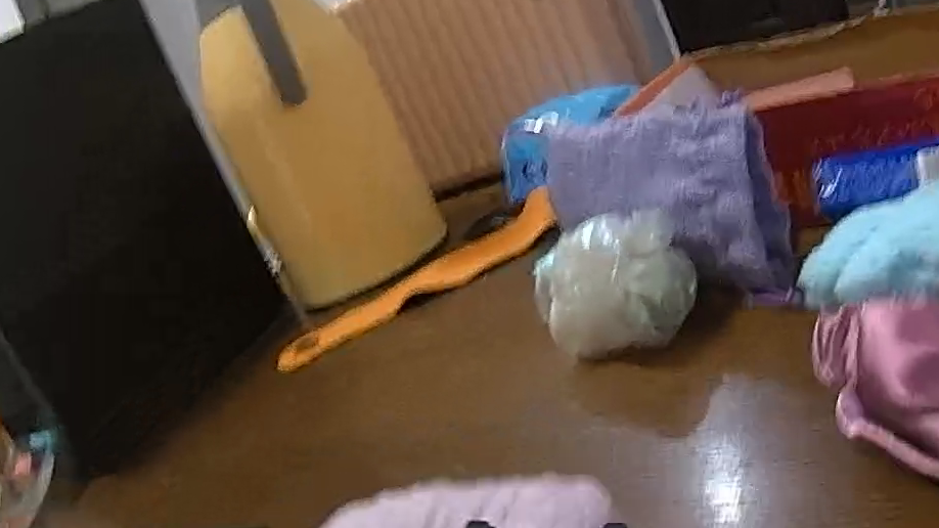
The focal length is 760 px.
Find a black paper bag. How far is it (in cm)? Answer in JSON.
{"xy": [62, 227], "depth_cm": 46.4}
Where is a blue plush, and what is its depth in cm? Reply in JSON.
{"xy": [901, 243], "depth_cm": 23.9}
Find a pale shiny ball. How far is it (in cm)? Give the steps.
Pixel: (615, 283)
Endpoints: (535, 300), (695, 267)
Apparent size = sqrt((695 - 535)**2 + (300 - 267)**2) = 163 px
Physical size ~ 7.1 cm
Distance = focal length * physical size / apparent size = 760 * 7.1 / 163 = 33.1 cm
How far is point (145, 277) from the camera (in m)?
0.525
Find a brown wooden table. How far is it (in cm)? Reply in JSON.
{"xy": [748, 503], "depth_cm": 22.5}
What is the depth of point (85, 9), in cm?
48.1
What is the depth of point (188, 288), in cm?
55.9
